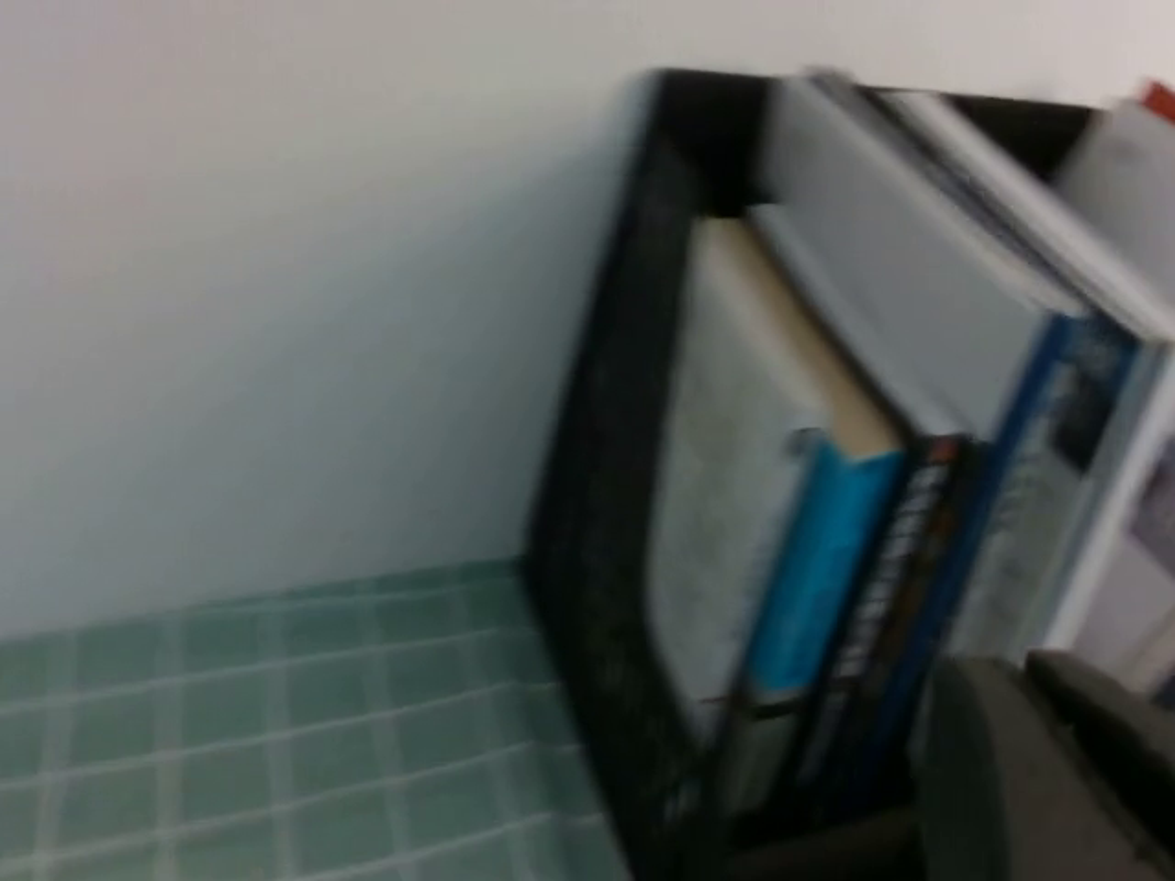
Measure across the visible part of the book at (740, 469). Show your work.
Actual span ≈ 18.7 cm
Edges: (700, 739), (770, 275)
Span in the image = √((770 - 700)² + (739 - 275)²) = 469 px
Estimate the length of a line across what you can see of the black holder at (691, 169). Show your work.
Actual span ≈ 35.1 cm
Edges: (620, 836), (662, 71)
Span in the image = √((662 - 620)² + (836 - 71)²) = 766 px
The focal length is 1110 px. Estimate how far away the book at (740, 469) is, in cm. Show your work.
Distance = focal length × actual span / span in the image = 1110 × 18.7 / 469 = 44.3 cm
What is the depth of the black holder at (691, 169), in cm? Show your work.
Distance = focal length × actual span / span in the image = 1110 × 35.1 / 766 = 50.9 cm
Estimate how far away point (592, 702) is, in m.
0.569
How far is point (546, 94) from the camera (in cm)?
47.9
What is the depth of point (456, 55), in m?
0.456
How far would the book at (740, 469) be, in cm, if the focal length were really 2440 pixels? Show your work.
Distance = focal length × actual span / span in the image = 2440 × 18.7 / 469 = 97.3 cm
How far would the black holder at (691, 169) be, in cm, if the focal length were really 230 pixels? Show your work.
Distance = focal length × actual span / span in the image = 230 × 35.1 / 766 = 10.5 cm
